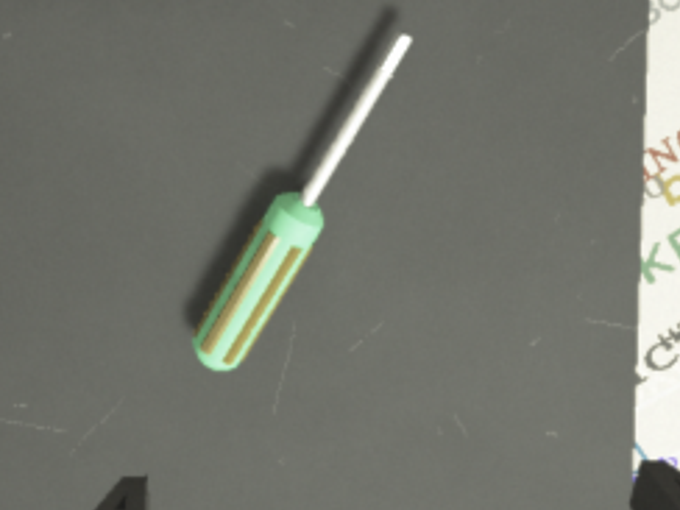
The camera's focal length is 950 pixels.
The spot at (363,277) lies at roughly 0.277 metres from the camera.
Seen from the camera, the spot at (157,388) lies at a depth of 0.288 metres.
The distance from the camera to the screwdriver at (280,241) is 0.252 metres.
The photo places the spot at (165,369) at a depth of 0.285 metres.
